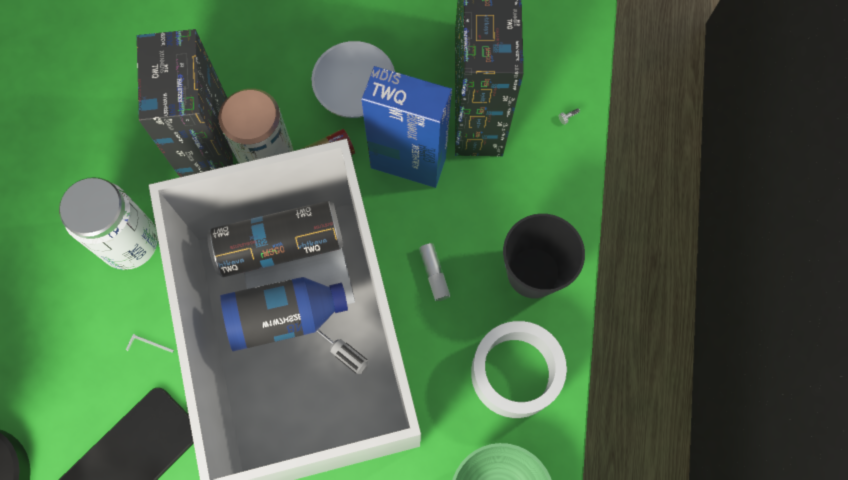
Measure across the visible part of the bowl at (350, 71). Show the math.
Physical size ≈ 9.8 cm
Edge pixels: (326, 108), (370, 44)
Size in pixels = √((370 − 326)² + (108 − 44)²) = 78 px
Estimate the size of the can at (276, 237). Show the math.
Physical size ≈ 13.3 cm
Edge pixels: (210, 254), (338, 223)
Size in pixels = √((338 − 210)² + (254 − 223)²) = 132 px
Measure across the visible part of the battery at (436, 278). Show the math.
Physical size ≈ 6.6 cm
Edge pixels: (425, 245), (443, 299)
Size in pixels = √((443 − 425)² + (299 − 245)²) = 57 px
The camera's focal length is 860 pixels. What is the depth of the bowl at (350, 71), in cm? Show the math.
Depth = focal length × physical size ÷ size in pixels = 860 × 9.8 ÷ 78 = 108.1 cm
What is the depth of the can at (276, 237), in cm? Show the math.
Depth = focal length × physical size ÷ size in pixels = 860 × 13.3 ÷ 132 = 86.7 cm
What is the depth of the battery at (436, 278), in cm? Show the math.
Depth = focal length × physical size ÷ size in pixels = 860 × 6.6 ÷ 57 = 99.6 cm
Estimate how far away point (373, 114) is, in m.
0.886
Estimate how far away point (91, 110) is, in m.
1.056
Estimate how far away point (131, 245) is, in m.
0.938
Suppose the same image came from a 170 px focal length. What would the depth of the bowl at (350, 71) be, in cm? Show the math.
Depth = focal length × physical size ÷ size in pixels = 170 × 9.8 ÷ 78 = 21.4 cm
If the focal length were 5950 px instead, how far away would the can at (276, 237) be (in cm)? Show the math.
Depth = focal length × physical size ÷ size in pixels = 5950 × 13.3 ÷ 132 = 599.5 cm
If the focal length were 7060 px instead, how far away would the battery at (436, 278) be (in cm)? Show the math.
Depth = focal length × physical size ÷ size in pixels = 7060 × 6.6 ÷ 57 = 817.5 cm
